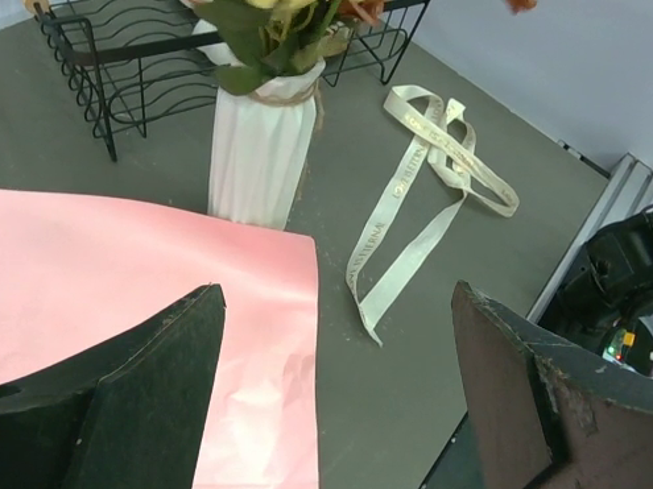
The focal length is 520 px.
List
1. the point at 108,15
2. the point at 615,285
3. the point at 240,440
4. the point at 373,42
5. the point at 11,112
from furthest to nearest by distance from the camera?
1. the point at 373,42
2. the point at 108,15
3. the point at 11,112
4. the point at 615,285
5. the point at 240,440

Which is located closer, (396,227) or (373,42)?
(396,227)

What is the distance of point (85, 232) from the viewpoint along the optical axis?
1.683 ft

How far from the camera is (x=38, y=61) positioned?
617mm

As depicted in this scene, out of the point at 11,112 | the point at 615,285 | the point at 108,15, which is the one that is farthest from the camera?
the point at 108,15

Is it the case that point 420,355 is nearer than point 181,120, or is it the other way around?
point 420,355

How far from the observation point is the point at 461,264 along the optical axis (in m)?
0.60

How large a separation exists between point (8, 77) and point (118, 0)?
0.600 feet

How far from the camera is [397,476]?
18.28 inches

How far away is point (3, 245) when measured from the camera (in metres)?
0.49

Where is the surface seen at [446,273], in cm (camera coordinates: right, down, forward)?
(13.7, 3.3, 58.7)

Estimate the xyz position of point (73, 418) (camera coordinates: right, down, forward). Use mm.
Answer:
(-33, 23, 67)

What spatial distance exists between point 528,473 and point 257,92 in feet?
1.05

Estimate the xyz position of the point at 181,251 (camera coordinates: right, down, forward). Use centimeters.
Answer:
(-14.6, 0.6, 52.1)

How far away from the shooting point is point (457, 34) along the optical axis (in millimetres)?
784

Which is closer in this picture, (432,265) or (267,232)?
(267,232)

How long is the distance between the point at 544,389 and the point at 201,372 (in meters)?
0.08

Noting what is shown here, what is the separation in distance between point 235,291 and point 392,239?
0.628 ft

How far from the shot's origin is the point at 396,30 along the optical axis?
2.562 ft

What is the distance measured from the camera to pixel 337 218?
1.944 ft

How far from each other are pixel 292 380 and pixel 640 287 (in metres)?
0.34

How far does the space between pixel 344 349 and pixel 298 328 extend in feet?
0.17

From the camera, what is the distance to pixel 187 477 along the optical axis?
0.12 m
